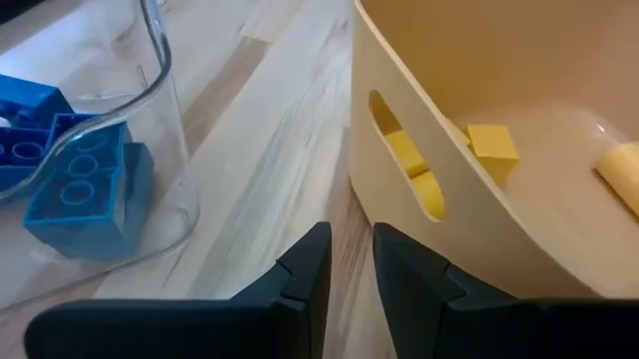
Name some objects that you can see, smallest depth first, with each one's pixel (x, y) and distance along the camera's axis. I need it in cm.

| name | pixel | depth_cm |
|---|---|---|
| blue toy brick | [94, 205] | 14.9 |
| clear plastic container | [95, 179] | 15.5 |
| blue toy brick | [21, 150] | 16.6 |
| blue toy brick | [25, 104] | 18.4 |
| yellow block | [493, 147] | 19.4 |
| beige plastic bin | [563, 75] | 22.9 |

